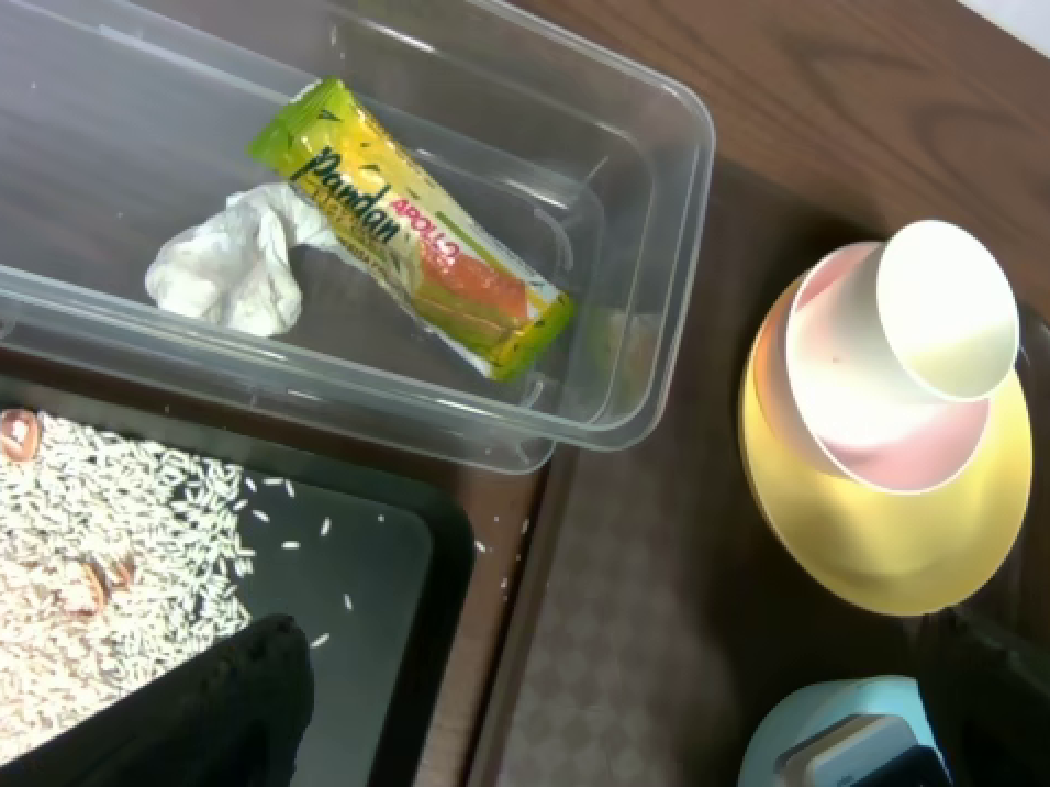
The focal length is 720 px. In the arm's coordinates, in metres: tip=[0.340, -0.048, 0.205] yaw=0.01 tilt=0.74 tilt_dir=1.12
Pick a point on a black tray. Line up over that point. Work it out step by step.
Black tray: at (374, 574)
Where the gripper would land: (406, 571)
Error right in the picture: about -0.013 m
Error up in the picture: about -0.001 m
Picture right, in the arm's axes = (cos(yaw), sin(yaw)) = (cos(0.01), sin(0.01)) = (1.000, 0.010)
Picture up, in the arm's axes = (-sin(yaw), cos(yaw)) = (-0.010, 1.000)
Move = error right * picture right + error up * picture up = -0.013 * (1.000, 0.010) + (-0.001) * (-0.010, 1.000) = (-0.013, -0.001) m
New position = tip + move = (0.340, -0.048) + (-0.013, -0.001) = (0.327, -0.049) m
Length of the move = sqrt((-0.013)^2 + (-0.001)^2) = 0.013 m
Lined up already (within 0.02 m)? 0.013 < 0.02, so yes
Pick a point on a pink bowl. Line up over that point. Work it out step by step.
Pink bowl: at (835, 396)
Where the gripper would land: (406, 571)
Error right in the picture: about 0.184 m
Error up in the picture: about 0.080 m
Picture right, in the arm's axes = (cos(yaw), sin(yaw)) = (cos(0.01), sin(0.01)) = (1.000, 0.010)
Picture up, in the arm's axes = (-sin(yaw), cos(yaw)) = (-0.010, 1.000)
Move = error right * picture right + error up * picture up = 0.184 * (1.000, 0.010) + 0.080 * (-0.010, 1.000) = (0.183, 0.082) m
New position = tip + move = (0.340, -0.048) + (0.183, 0.082) = (0.523, 0.034) m
Length of the move = sqrt(0.183^2 + 0.082^2) = 0.201 m
Lined up already (within 0.02 m)? 0.201 >= 0.02, so no
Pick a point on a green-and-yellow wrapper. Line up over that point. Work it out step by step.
Green-and-yellow wrapper: at (411, 227)
Where the gripper would land: (406, 571)
Error right in the picture: about -0.010 m
Error up in the picture: about 0.137 m
Picture right, in the arm's axes = (cos(yaw), sin(yaw)) = (cos(0.01), sin(0.01)) = (1.000, 0.010)
Picture up, in the arm's axes = (-sin(yaw), cos(yaw)) = (-0.010, 1.000)
Move = error right * picture right + error up * picture up = -0.010 * (1.000, 0.010) + 0.137 * (-0.010, 1.000) = (-0.011, 0.137) m
New position = tip + move = (0.340, -0.048) + (-0.011, 0.137) = (0.329, 0.089) m
Length of the move = sqrt((-0.011)^2 + 0.137^2) = 0.137 m
Lined up already (within 0.02 m)? 0.137 >= 0.02, so no
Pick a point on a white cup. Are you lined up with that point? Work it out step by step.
White cup: at (945, 311)
Where the gripper would land: (406, 571)
Error right in the picture: about 0.206 m
Error up in the picture: about 0.111 m
Picture right, in the arm's axes = (cos(yaw), sin(yaw)) = (cos(0.01), sin(0.01)) = (1.000, 0.010)
Picture up, in the arm's axes = (-sin(yaw), cos(yaw)) = (-0.010, 1.000)
Move = error right * picture right + error up * picture up = 0.206 * (1.000, 0.010) + 0.111 * (-0.010, 1.000) = (0.205, 0.113) m
New position = tip + move = (0.340, -0.048) + (0.205, 0.113) = (0.545, 0.065) m
Length of the move = sqrt(0.205^2 + 0.113^2) = 0.234 m
Lined up (within 0.02 m)? 0.234 >= 0.02, so no
